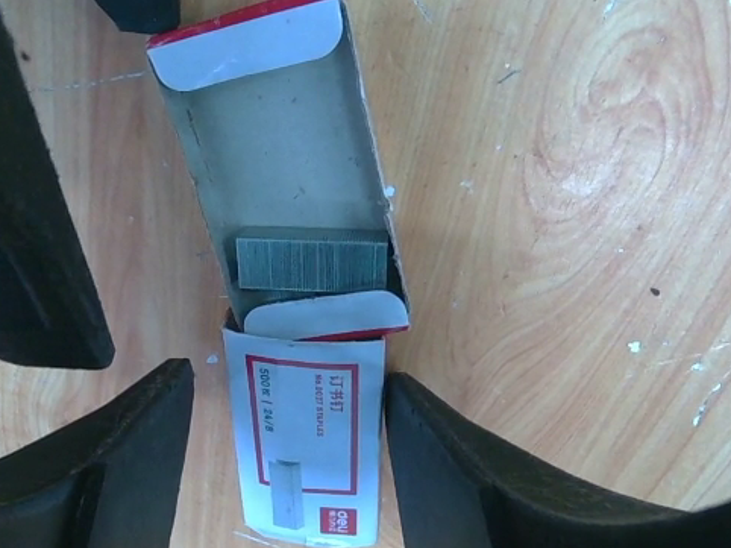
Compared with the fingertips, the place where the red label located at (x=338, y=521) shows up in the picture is lower.
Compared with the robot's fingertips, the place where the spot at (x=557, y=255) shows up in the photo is higher.
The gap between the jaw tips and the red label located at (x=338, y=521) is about 44 millimeters.
